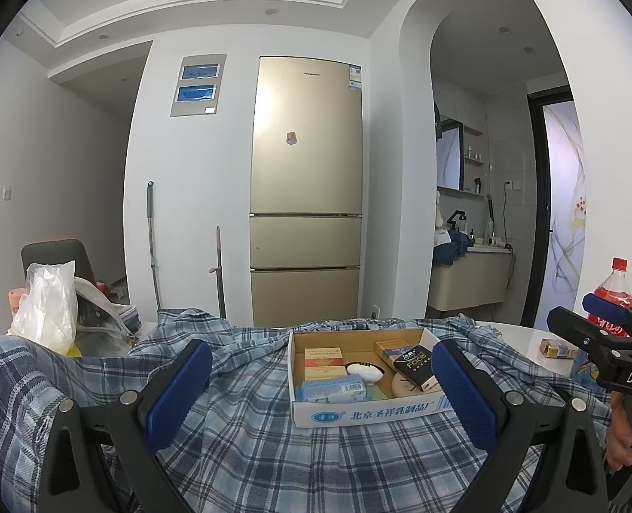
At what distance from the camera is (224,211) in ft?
5.204

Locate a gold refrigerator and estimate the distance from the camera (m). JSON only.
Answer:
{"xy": [306, 189], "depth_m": 1.174}

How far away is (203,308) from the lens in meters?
1.643

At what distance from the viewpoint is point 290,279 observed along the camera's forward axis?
4.009ft

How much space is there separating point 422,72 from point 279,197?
1.209 metres

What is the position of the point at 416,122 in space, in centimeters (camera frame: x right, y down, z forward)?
(57.7, -78.3, 130.7)

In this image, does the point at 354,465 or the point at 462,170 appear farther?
the point at 462,170

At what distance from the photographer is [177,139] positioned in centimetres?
144.3

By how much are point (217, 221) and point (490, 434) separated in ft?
5.577

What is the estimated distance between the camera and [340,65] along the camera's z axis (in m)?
1.096

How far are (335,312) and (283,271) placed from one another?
335 mm

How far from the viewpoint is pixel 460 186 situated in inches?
74.72

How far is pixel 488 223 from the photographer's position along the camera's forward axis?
1.926 m

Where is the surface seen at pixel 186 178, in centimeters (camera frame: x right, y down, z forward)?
(-83.5, -50.6, 150.2)

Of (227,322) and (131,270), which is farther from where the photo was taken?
(131,270)

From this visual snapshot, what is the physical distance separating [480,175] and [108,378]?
2.563m

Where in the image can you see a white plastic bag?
(48,310)

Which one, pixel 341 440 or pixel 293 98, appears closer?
pixel 341 440

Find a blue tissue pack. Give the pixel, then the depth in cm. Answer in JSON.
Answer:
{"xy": [331, 388], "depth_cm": 27.9}

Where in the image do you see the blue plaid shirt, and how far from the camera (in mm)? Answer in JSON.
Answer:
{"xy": [280, 460], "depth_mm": 200}

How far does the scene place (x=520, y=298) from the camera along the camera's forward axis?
5.453 ft

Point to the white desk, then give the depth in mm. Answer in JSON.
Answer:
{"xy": [516, 331], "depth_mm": 475}
